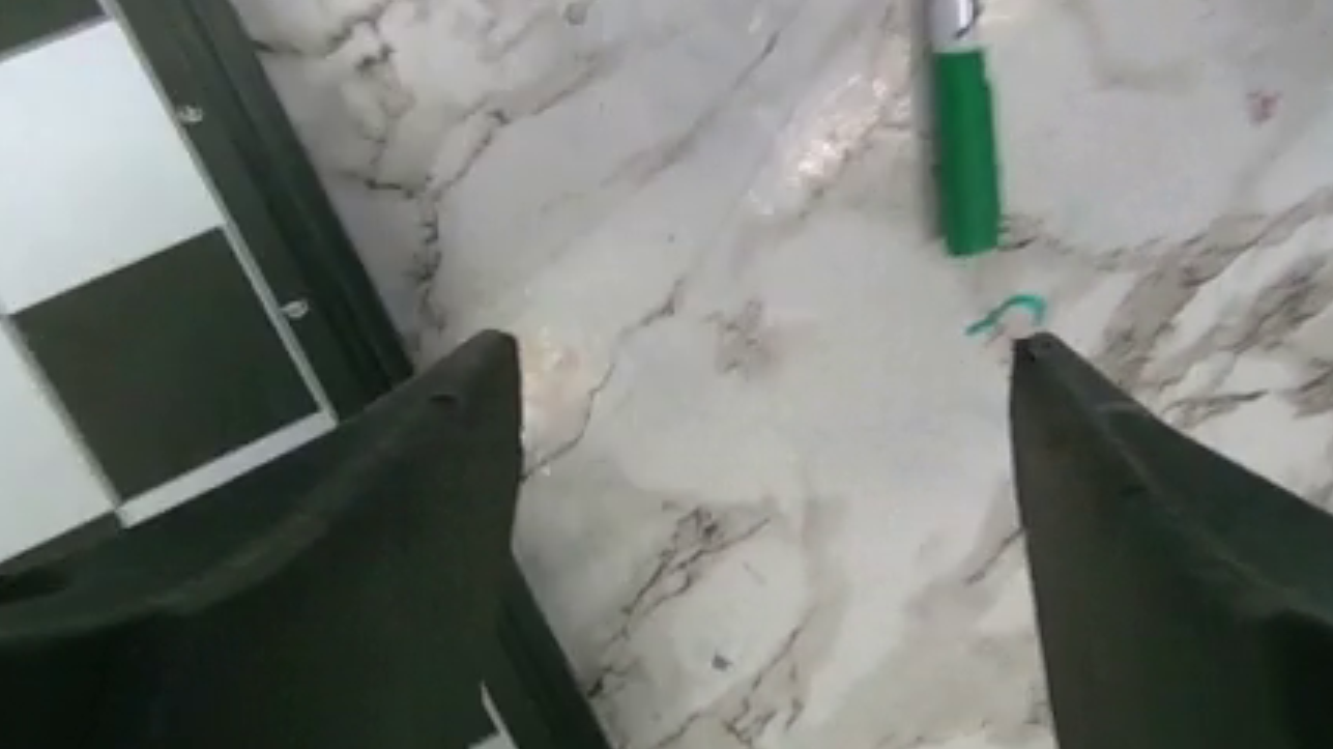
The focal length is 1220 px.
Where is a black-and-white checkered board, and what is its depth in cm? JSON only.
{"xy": [54, 352], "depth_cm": 19.1}
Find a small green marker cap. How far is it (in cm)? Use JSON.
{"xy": [967, 141], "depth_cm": 24.8}
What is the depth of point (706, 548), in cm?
25.5
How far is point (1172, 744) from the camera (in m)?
0.083
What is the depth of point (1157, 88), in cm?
27.0
